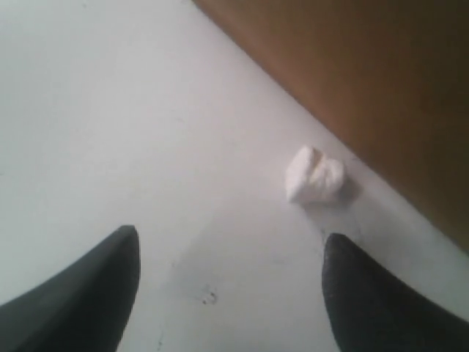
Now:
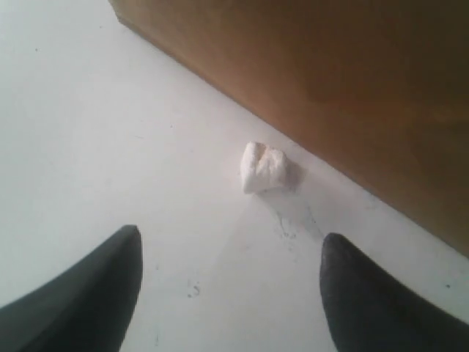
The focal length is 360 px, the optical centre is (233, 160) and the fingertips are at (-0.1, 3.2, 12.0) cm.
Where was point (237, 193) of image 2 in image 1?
[278, 200]
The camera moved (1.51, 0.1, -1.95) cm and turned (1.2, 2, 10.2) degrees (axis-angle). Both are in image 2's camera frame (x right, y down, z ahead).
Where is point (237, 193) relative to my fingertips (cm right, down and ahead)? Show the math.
Match in image 1: (278, 200)
Lens distortion: small
Without the rotation = (278, 200) rotated by (-1.2, -2, -10.2) degrees = (272, 200)
Shift in x = 272 - 237 = 35 px
Pixels from centre = 272 - 233 = 39 px
Depth = (focal length × move right - pixels from centre × move ahead) / shift = (360 × 1.51 - 39 × (-1.95)) / 35 = (543.6 - (-76.05)) / 35 = 619.65 / 35 = 17.7 cm
Right of the camera = (x - centre x) × depth / focal length = (237 - 233) × 17.7 / 360 = 0.2 cm
Down from the camera = (y - centre y) × depth / focal length = (193 - 160) × 17.7 / 360 = 1.6 cm
Offset = (right, down, depth) - fingertips = (0.2, 1.6, 17.7) - (-0.1, 3.2, 12.0) = (0.3, -1.6, 5.7) cm
Between the fingers? no
